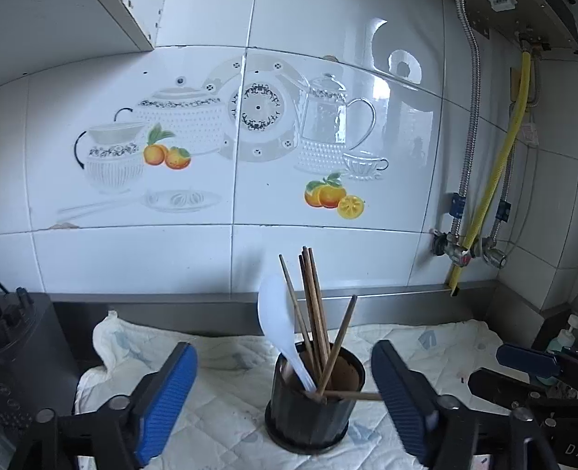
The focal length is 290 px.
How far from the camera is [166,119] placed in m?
0.327

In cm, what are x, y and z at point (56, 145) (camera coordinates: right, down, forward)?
(-32.3, -13.9, 28.8)

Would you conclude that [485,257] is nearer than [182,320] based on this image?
No

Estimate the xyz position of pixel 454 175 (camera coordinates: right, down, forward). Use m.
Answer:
(0.308, -0.120, 0.465)

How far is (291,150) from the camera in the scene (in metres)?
0.385

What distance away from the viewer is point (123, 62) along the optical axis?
0.283 metres

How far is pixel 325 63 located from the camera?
1.159ft

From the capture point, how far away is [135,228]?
36.1 centimetres

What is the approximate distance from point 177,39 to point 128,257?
317 mm

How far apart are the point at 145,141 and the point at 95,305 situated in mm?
249

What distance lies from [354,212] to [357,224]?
0.88 inches

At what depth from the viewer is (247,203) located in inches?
15.49

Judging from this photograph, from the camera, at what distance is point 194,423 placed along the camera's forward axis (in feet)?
0.981

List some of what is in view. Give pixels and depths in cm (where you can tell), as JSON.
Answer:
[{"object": "tiled wall", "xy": [328, 15]}, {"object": "white spoon", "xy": [277, 317], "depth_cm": 31.1}, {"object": "dark appliance", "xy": [12, 354]}, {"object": "dark round holder", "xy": [313, 402], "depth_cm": 25.0}]

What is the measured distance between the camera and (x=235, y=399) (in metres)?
0.352

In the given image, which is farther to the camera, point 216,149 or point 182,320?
point 182,320

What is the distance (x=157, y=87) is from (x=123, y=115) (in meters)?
0.057
